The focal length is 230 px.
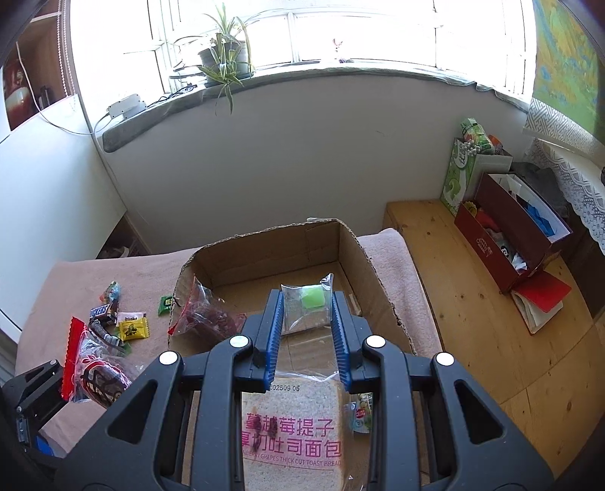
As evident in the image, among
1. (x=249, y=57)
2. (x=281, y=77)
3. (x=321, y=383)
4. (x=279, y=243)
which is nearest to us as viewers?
(x=321, y=383)

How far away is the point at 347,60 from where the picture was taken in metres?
0.921

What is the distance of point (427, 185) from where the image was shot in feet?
2.299

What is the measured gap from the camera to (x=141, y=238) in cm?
81.7

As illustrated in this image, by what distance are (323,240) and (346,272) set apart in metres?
0.043

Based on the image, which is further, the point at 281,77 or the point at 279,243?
the point at 281,77

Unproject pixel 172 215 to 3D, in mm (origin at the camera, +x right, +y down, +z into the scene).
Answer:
(-463, -82, 730)

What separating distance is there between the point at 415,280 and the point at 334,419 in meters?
0.171

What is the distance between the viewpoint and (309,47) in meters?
0.926

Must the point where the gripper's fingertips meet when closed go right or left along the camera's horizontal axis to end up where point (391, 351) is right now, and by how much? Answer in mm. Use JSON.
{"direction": "right", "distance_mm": 30}

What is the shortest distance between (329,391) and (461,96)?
2.507 ft

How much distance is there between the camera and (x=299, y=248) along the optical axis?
0.249m

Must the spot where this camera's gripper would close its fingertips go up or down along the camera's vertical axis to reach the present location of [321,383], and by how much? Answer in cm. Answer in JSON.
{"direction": "down", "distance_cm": 6.1}

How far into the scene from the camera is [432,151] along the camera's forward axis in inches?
24.08

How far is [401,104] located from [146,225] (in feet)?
3.153

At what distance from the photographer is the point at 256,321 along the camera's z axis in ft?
0.298

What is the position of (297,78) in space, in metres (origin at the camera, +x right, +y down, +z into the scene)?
(-0.015, -0.393, 0.474)

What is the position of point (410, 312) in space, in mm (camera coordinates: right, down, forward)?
(107, 75, 210)

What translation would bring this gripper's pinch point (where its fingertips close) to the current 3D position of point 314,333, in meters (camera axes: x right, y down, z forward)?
(0.008, 0.053, 0.078)

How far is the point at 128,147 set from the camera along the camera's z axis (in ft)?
1.773

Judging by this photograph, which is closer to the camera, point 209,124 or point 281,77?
point 281,77

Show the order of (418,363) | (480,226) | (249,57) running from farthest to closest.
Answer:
(480,226) > (249,57) > (418,363)

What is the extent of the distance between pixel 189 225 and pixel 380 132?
2.295ft

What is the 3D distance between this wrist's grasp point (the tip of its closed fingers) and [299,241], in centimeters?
11.9

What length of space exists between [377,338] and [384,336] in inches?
4.17

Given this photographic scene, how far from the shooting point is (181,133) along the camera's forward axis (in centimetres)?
54.1
